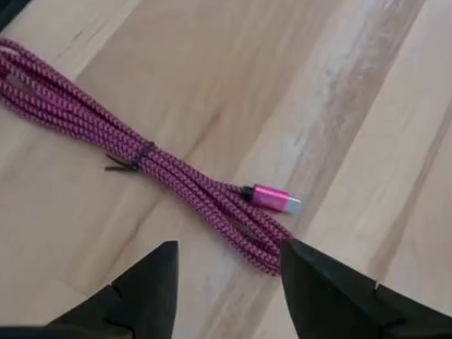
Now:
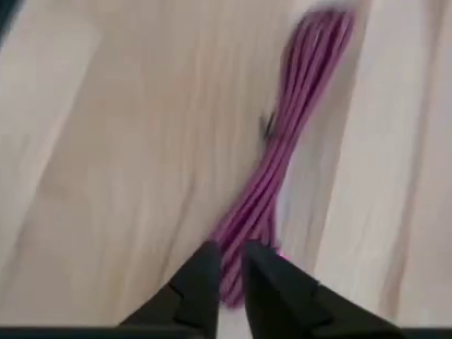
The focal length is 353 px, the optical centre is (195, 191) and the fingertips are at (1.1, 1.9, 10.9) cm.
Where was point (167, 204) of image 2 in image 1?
[188, 126]
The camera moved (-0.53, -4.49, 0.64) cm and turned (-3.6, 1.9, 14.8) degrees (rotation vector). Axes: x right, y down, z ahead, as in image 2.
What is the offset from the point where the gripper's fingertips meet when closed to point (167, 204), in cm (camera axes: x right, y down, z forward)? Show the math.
Same point in image 1: (188, 126)
Lens distortion: small
With the camera's turn undone = (188, 126) rotated by (3.6, -1.9, -14.8) degrees = (157, 108)
Disparity in y = 108 − 204 = -96 px
Pixels from centre = 108 − 191 = -83 px
Depth = (focal length × move down − pixels from centre × move ahead) / disparity = (353 × (-4.49) − (-83) × 0.64) / (-96) = (-1584.97 − (-53.12)) / (-96) = -1531.85 / (-96) = 16.0 cm
Right of the camera = (x − centre x) × depth / focal length = (167 − 195) × 16.0 / 353 = -1.3 cm
Down from the camera = (y − centre y) × depth / focal length = (204 − 191) × 16.0 / 353 = 0.6 cm
From the fingertips = (right, down, depth) − fingertips = (-1.3, 0.6, 16.0) − (1.1, 1.9, 10.9) = (-2.4, -1.3, 5.1) cm
If I closed now, would that point be between the fingertips? no
